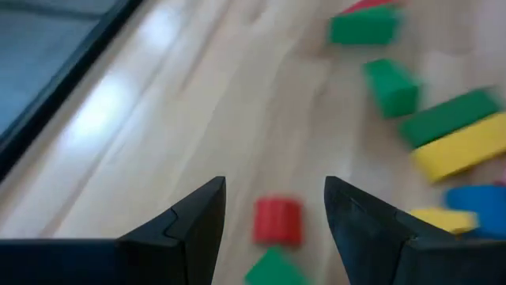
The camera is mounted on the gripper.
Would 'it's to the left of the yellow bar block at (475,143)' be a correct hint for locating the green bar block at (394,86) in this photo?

yes

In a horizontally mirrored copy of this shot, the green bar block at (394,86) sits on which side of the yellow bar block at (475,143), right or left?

right

